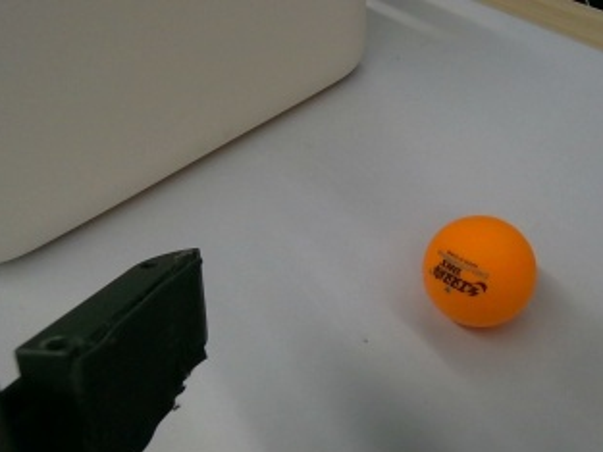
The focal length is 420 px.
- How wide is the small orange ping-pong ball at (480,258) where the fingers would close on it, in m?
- I'd put it at 0.038 metres.
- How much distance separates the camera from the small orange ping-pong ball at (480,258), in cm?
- That's 13.6 centimetres.
